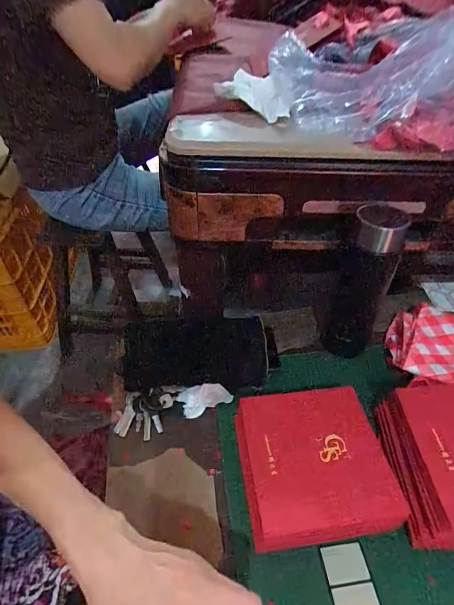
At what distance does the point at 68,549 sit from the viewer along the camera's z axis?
262 millimetres

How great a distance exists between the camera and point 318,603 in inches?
12.09

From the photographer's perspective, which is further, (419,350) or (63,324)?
(63,324)

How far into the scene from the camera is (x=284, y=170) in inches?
14.75

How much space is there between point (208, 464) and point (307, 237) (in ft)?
0.98

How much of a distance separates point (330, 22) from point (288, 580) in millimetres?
694

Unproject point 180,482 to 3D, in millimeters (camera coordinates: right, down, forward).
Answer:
(-52, 198, 381)

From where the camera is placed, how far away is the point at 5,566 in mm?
355

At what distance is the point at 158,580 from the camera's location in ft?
0.82

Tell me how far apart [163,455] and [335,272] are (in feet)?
1.06

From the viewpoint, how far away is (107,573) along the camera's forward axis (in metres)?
0.25

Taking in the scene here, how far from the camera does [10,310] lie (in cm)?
99.4

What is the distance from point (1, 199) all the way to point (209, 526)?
0.79 m

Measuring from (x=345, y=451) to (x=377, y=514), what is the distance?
0.195 feet

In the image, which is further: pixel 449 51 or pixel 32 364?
pixel 32 364

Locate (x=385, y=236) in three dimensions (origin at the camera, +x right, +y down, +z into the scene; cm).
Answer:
(17.3, -7.3, 37.8)

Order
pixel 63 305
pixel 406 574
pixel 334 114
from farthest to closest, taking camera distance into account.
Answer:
pixel 63 305 → pixel 334 114 → pixel 406 574

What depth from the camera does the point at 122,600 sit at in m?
0.24

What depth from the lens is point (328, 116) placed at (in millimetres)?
396

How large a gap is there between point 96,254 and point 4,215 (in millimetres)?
217

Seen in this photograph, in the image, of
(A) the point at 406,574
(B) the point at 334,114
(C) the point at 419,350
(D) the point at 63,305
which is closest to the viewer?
(A) the point at 406,574

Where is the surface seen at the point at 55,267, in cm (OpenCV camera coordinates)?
(-45.6, -9.2, 91.9)

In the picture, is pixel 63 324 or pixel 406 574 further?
pixel 63 324
